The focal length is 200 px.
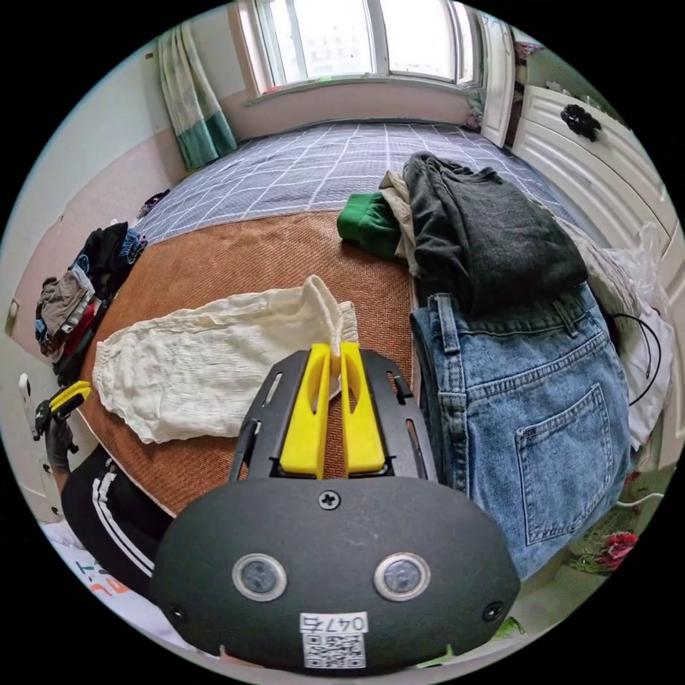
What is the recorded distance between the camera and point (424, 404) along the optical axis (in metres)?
0.245

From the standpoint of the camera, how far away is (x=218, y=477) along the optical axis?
0.233 meters

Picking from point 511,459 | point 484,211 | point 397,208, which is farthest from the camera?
point 397,208

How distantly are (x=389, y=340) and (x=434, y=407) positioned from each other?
0.116m

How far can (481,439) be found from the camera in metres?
0.155

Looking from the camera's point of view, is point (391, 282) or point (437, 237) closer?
point (437, 237)

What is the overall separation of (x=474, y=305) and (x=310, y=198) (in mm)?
541

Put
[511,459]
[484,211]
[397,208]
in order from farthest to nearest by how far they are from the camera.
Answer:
[397,208] > [484,211] > [511,459]

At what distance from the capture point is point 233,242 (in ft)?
1.451

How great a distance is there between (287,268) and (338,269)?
0.347 ft

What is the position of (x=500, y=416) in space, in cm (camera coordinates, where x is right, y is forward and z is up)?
(15.3, 15.7, -6.8)

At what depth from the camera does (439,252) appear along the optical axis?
0.691 feet

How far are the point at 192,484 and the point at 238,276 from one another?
415mm

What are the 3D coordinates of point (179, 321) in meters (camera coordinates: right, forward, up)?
(-0.367, 0.352, 0.058)

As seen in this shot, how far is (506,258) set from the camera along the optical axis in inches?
6.97

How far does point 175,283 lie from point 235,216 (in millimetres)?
280

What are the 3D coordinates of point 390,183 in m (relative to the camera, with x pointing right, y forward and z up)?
(0.104, 0.364, 0.376)

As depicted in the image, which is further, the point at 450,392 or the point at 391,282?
the point at 391,282

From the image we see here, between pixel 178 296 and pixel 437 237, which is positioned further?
pixel 178 296

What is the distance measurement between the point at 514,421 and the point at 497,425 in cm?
2.6

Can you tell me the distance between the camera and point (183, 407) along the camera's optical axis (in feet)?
0.895

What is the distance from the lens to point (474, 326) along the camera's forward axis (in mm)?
202

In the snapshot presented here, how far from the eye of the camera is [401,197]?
31.3 cm
